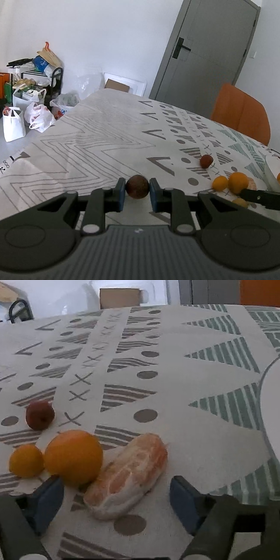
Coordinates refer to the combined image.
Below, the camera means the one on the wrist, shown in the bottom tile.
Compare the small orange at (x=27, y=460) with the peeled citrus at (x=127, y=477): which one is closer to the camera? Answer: The peeled citrus
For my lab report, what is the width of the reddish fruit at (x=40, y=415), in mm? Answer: Around 25 millimetres
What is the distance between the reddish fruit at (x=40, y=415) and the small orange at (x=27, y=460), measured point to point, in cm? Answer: Around 5.0 centimetres
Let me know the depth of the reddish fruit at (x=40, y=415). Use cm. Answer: Around 22.6 centimetres
